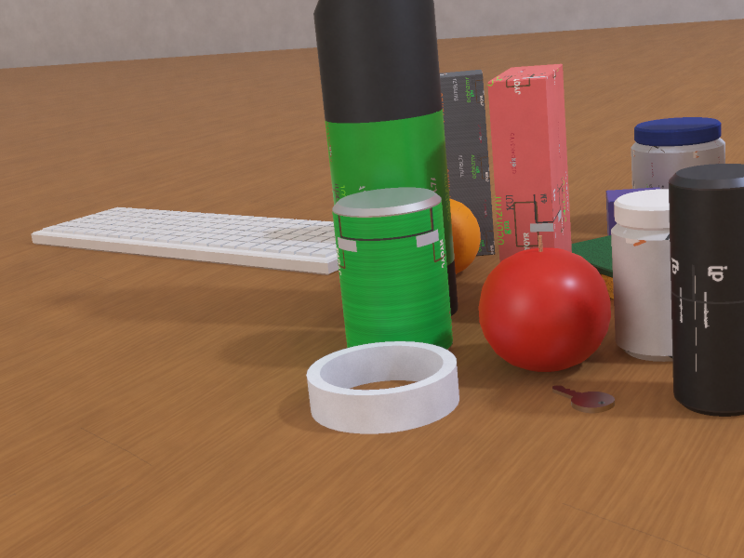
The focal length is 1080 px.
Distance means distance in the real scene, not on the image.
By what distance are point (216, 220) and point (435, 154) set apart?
0.443 m

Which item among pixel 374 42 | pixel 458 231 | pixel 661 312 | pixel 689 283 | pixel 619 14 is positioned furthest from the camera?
pixel 619 14

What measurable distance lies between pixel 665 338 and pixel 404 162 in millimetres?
222

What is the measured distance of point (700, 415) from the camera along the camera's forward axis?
605 mm

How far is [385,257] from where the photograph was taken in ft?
2.301

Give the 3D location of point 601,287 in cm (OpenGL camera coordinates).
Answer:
(14.2, -0.5, -66.9)

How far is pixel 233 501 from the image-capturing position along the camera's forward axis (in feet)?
1.831

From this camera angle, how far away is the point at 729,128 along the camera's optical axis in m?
1.532

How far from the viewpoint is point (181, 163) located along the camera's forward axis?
172.5 centimetres

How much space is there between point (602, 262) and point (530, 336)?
0.673 ft

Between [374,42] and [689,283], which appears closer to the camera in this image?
[689,283]

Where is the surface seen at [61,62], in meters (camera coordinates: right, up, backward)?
(-1.515, 1.056, -5.275)

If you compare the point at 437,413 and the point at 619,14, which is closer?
the point at 437,413

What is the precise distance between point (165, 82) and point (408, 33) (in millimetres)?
2837

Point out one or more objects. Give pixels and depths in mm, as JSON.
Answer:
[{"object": "can", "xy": [393, 267], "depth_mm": 703}, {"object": "key", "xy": [587, 400], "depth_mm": 633}]

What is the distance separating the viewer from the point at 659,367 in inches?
26.77

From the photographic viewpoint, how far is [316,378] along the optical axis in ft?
2.143

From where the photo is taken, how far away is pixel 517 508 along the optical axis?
1.713 ft
